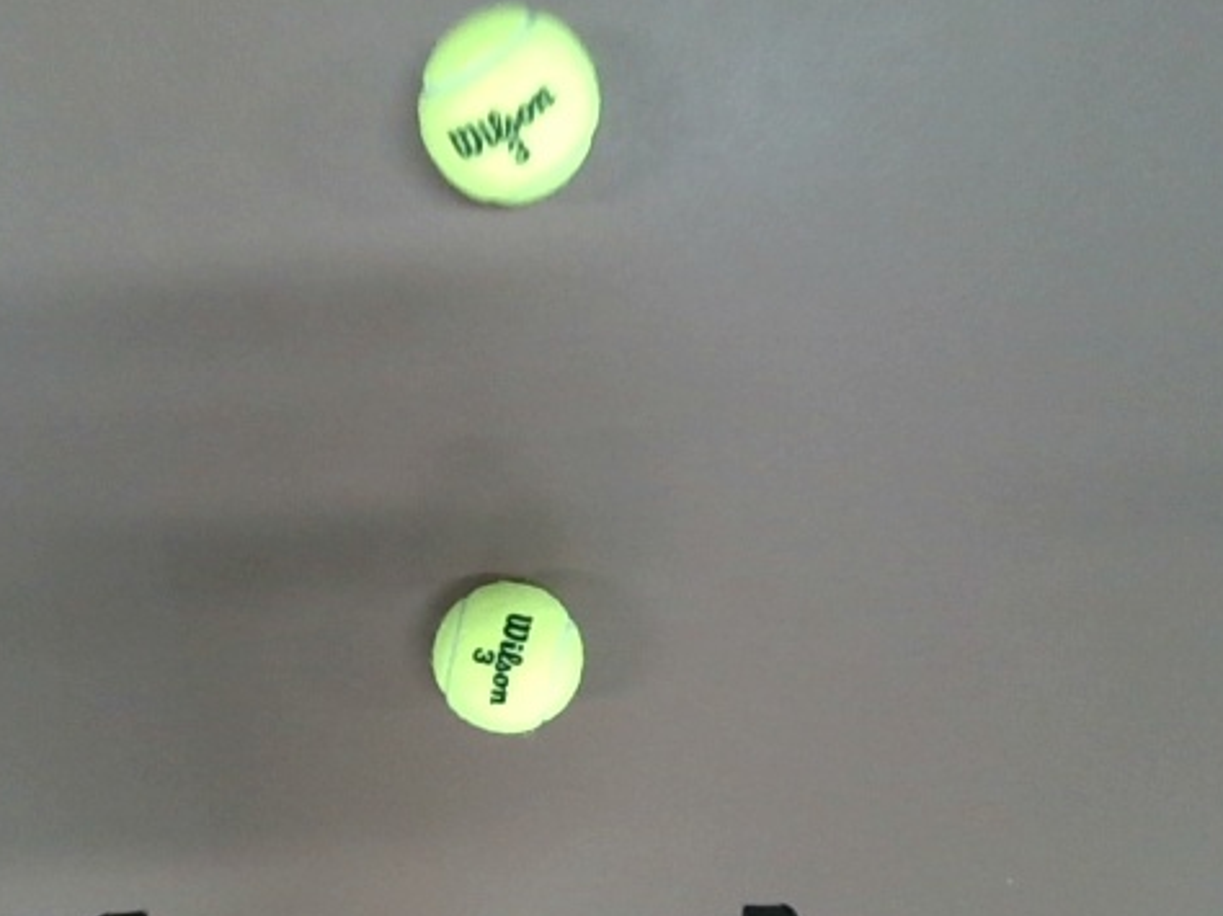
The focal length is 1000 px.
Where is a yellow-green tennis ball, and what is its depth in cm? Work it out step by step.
Pixel: (512, 86)
Edges: (441, 173), (576, 38)
Size in pixels = √((576 − 441)² + (173 − 38)²) = 191 px
Physical size ≈ 6.8 cm
Depth = focal length × physical size / size in pixels = 1000 × 6.8 / 191 = 35.6 cm
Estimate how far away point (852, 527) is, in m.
0.470
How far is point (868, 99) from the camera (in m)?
0.404
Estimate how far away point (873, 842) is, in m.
0.532
